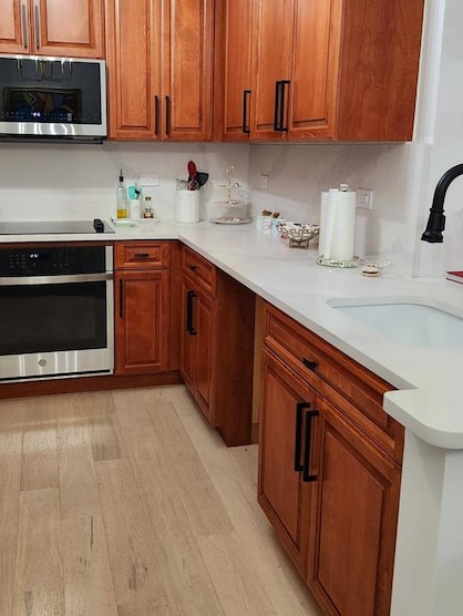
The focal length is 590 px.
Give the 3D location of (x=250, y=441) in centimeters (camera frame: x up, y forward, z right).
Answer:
(-62, 283, 9)

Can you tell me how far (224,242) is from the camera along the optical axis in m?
2.89

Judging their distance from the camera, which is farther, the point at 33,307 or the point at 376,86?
the point at 33,307

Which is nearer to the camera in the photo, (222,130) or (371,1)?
(371,1)

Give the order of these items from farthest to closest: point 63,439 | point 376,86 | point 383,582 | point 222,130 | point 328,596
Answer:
point 222,130
point 63,439
point 376,86
point 328,596
point 383,582

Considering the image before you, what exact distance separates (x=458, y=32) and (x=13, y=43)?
7.17 feet

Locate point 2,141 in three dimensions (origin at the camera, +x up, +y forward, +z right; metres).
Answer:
(0.97, 3.30, -1.33)

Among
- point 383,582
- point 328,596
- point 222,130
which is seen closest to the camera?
point 383,582

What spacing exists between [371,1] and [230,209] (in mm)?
1965

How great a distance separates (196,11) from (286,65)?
108cm

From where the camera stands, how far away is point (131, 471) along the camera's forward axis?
8.37 ft

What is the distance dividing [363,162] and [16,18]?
77.1 inches

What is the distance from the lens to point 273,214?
323 cm

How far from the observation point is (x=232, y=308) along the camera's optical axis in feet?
8.63

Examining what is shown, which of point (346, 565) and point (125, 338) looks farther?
point (125, 338)

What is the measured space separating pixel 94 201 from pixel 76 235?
1.94 ft

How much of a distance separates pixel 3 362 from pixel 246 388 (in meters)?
1.32

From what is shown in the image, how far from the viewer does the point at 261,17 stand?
2.67 m

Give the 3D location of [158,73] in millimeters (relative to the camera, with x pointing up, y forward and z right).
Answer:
(1317, 3211, -407)

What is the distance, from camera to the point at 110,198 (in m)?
3.59

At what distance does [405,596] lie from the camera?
1.23 m

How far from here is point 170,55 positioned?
3.20 meters

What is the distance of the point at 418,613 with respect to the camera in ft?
3.93
